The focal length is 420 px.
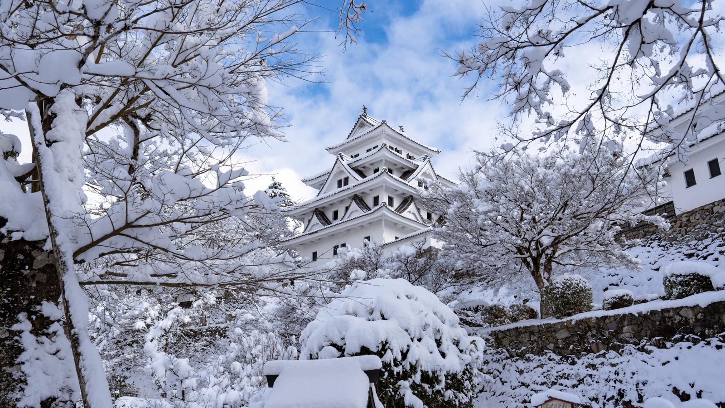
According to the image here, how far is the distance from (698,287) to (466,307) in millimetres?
6213

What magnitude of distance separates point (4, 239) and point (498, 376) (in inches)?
439

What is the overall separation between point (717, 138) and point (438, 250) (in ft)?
36.2

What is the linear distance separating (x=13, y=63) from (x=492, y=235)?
35.6 ft

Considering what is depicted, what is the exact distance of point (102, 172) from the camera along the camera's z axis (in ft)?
11.8

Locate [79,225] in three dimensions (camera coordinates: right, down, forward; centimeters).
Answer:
(-212, 17, 318)

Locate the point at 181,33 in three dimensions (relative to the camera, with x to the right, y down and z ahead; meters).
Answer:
(-1.23, -1.16, 2.88)

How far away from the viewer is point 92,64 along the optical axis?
9.62 ft

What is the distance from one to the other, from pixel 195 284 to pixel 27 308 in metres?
1.15

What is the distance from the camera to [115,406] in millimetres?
8250

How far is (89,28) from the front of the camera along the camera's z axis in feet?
10.8

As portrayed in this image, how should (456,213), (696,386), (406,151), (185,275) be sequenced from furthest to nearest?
(406,151) → (456,213) → (696,386) → (185,275)

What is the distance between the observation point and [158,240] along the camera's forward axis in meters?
3.37

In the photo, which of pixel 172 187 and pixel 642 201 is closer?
pixel 172 187

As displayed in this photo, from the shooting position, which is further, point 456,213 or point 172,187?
point 456,213

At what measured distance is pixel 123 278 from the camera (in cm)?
426

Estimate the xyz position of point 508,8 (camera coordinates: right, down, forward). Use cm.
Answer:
(118, -158, 342)

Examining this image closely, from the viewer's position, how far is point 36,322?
9.81 ft

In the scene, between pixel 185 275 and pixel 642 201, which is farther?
pixel 642 201

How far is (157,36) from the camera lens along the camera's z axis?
363 cm

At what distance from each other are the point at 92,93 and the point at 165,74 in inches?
63.9

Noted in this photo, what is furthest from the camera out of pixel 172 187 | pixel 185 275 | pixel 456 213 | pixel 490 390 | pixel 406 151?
pixel 406 151

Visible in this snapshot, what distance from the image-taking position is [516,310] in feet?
43.3
